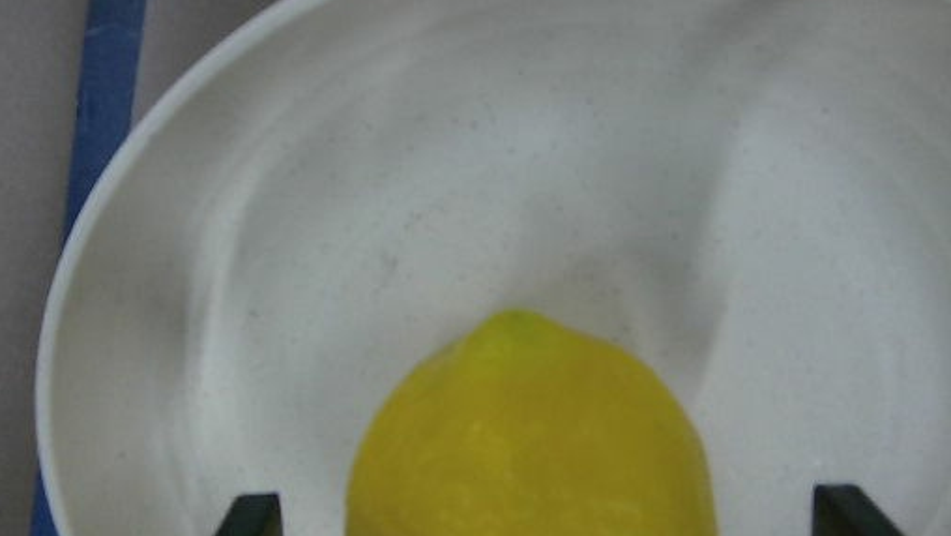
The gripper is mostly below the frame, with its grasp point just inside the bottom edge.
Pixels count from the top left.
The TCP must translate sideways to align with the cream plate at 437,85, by 2 centimeters to the left.
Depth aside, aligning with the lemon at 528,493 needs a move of 1 centimeter to the left and 2 centimeters up.
